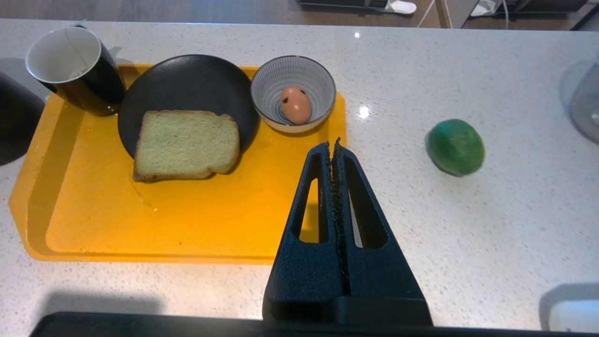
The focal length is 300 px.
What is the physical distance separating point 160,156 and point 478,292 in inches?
17.73

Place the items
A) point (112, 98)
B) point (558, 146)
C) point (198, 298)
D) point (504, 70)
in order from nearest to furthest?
point (198, 298) < point (112, 98) < point (558, 146) < point (504, 70)

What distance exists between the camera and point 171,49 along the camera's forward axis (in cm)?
50.7

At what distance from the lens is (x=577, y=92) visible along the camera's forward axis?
1.513ft

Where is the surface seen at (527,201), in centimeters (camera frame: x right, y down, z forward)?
(32.8, 4.7, 43.3)

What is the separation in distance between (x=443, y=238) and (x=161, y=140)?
0.407 m

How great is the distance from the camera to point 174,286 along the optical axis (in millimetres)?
373

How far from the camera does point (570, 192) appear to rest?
0.440 m

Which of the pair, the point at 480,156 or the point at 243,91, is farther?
the point at 243,91

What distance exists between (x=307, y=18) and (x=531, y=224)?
1.620m

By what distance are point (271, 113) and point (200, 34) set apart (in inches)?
8.55

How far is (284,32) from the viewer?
52.9cm

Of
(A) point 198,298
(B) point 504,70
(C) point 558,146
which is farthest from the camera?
(B) point 504,70

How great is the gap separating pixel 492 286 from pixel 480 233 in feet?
0.225

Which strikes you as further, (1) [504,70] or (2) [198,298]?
(1) [504,70]

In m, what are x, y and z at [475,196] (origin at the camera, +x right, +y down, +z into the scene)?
(0.251, 0.040, 0.433)

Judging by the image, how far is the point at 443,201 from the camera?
42.8 cm

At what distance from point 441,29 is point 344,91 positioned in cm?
23.2

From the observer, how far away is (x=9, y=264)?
1.231 feet

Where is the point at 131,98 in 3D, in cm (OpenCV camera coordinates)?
(-25.3, -10.5, 44.3)

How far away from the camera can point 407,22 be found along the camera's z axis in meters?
1.767

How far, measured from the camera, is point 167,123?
418 mm

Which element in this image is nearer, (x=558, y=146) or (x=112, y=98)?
(x=112, y=98)
